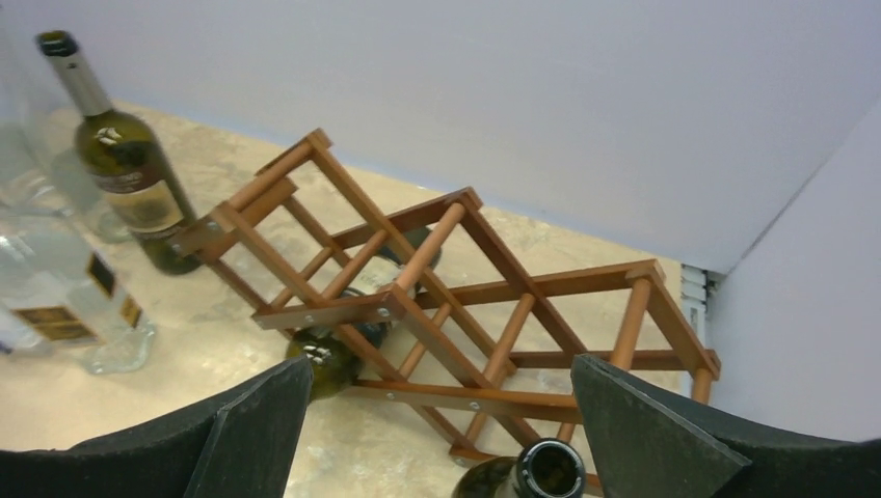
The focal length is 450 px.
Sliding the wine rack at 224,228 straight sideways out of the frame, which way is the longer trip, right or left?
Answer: right
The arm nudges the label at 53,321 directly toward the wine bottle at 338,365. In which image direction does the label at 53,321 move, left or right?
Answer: right
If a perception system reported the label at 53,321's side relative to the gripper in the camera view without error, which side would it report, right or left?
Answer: left
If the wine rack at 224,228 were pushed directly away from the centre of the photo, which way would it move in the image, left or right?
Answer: left
